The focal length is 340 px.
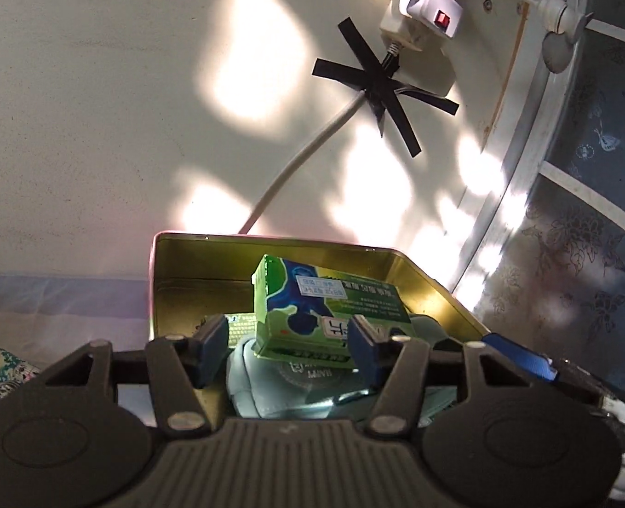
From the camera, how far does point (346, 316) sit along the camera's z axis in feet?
0.84

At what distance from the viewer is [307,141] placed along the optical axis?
36.1 cm

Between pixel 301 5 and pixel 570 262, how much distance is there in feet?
1.69

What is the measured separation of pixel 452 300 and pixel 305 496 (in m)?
0.37

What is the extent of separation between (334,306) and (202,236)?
0.16 meters

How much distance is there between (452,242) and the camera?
1.885 feet

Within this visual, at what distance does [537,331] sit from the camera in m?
0.48

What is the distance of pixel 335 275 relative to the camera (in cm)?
28.8

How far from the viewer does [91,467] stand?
4.1cm

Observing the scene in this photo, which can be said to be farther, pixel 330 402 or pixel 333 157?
pixel 333 157

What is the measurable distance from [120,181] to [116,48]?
0.423ft

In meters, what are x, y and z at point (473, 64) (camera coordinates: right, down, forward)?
(0.239, -0.271, 0.405)

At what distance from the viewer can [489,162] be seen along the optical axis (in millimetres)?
503

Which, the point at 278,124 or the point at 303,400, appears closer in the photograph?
the point at 303,400

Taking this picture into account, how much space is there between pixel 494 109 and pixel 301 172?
36.2cm

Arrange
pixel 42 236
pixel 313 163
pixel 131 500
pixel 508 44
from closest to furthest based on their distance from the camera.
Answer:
pixel 131 500 < pixel 42 236 < pixel 313 163 < pixel 508 44

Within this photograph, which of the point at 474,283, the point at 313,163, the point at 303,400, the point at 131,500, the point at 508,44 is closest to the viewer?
the point at 131,500

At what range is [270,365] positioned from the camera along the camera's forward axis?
22.3 centimetres

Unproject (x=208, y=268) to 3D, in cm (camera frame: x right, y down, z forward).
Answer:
(-11.1, 1.6, 35.6)

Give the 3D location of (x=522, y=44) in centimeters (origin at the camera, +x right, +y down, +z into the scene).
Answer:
(35.7, -33.9, 41.1)

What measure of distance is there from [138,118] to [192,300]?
18.9cm

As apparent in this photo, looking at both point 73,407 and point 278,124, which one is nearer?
point 73,407

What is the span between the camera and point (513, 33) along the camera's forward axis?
405 millimetres
